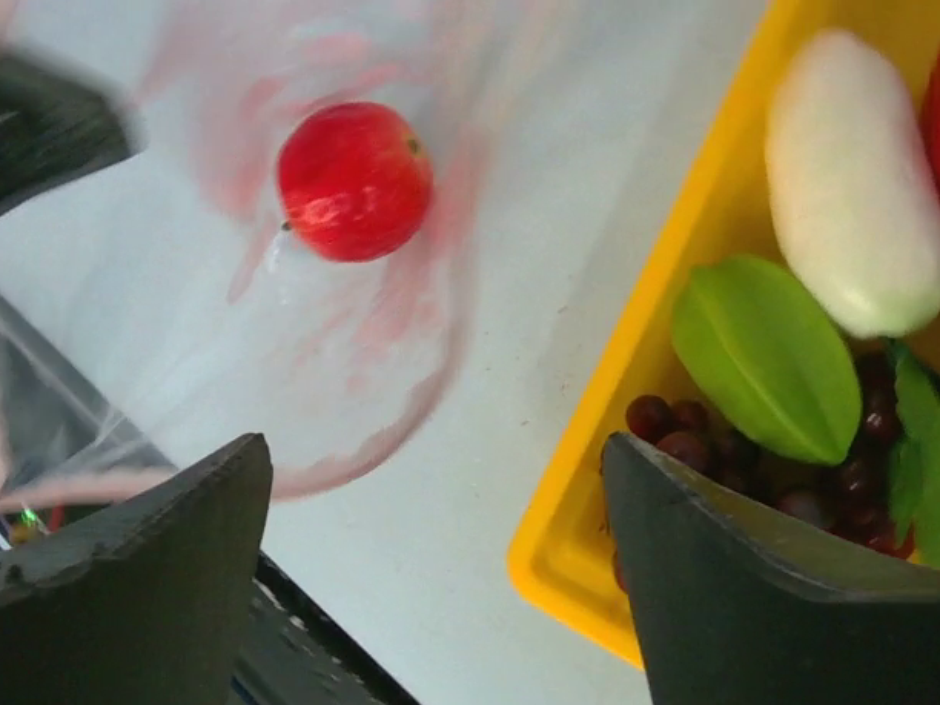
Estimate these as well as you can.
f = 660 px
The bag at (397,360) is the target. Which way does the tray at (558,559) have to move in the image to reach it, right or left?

left

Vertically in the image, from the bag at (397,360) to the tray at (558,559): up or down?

down

